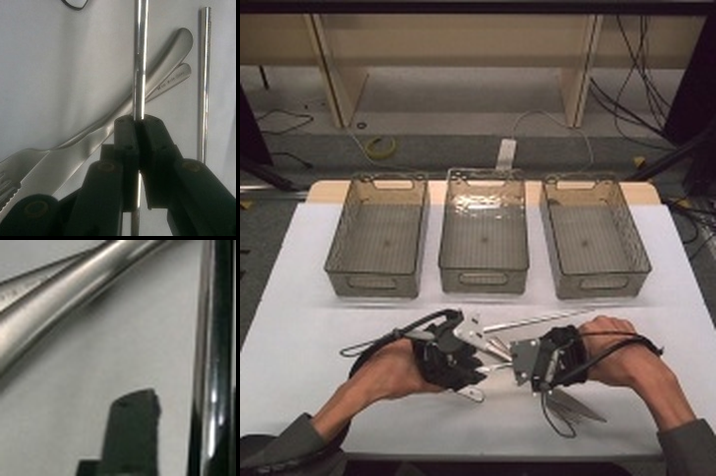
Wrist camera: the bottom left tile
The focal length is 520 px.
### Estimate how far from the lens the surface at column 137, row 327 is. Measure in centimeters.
17 cm

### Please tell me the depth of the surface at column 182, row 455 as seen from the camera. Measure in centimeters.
15 cm

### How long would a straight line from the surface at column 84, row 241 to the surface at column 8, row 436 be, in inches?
3 in

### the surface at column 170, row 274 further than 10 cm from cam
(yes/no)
yes

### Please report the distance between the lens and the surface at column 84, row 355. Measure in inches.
6 in

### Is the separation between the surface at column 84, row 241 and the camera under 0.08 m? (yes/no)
no

